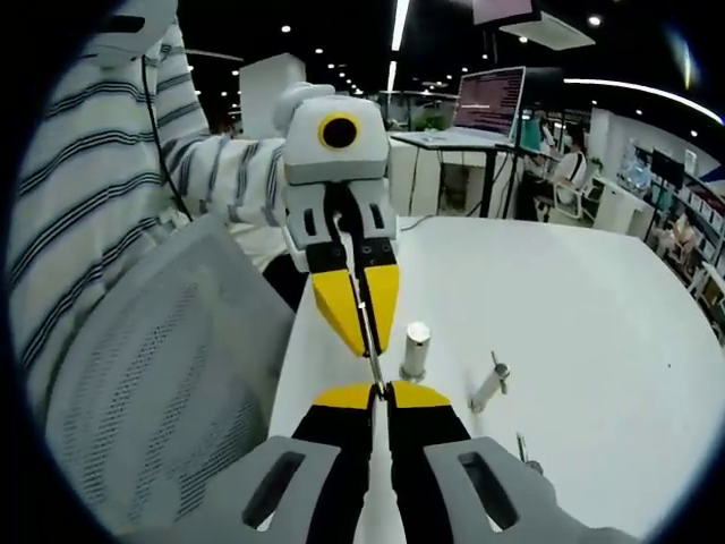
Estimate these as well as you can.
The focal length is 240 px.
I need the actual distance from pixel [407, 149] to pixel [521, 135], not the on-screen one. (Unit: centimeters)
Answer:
96.9 centimetres
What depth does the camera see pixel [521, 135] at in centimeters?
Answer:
128.1 centimetres
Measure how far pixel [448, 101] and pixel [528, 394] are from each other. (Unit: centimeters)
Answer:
563.5 centimetres
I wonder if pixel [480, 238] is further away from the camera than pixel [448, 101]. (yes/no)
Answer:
no
